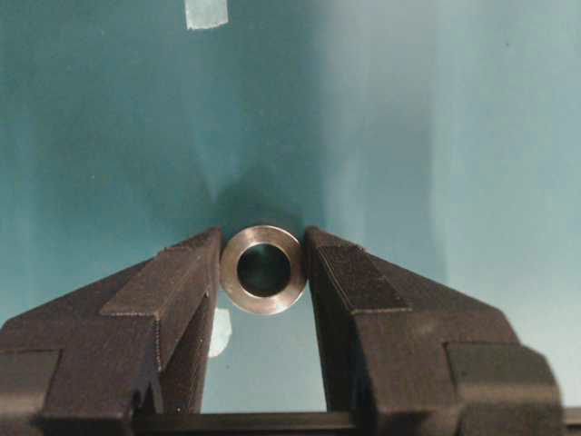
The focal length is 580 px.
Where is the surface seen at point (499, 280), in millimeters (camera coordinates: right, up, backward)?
(60, -18, -156)

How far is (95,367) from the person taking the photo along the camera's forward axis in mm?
72

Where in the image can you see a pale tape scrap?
[206, 14]

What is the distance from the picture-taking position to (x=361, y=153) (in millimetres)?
150

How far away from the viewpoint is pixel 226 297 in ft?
0.510

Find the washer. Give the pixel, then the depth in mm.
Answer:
(264, 269), 168 mm

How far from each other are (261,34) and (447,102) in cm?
5.0

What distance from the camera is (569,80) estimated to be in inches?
5.84

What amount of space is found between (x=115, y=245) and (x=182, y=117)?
0.123ft

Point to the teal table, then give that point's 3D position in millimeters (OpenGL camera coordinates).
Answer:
[454, 109], at (45, 27, -148)

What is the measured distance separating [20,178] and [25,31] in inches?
1.42

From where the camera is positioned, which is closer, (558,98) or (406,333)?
(406,333)

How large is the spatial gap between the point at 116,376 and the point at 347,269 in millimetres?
52

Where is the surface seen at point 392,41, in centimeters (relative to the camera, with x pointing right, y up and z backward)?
(2.8, 4.3, -14.5)

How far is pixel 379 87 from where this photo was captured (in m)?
0.147

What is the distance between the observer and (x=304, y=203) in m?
0.150

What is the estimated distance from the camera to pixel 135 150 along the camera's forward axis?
0.146 m

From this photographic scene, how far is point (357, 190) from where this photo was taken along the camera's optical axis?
15.1 centimetres

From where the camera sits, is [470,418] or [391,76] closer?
[470,418]
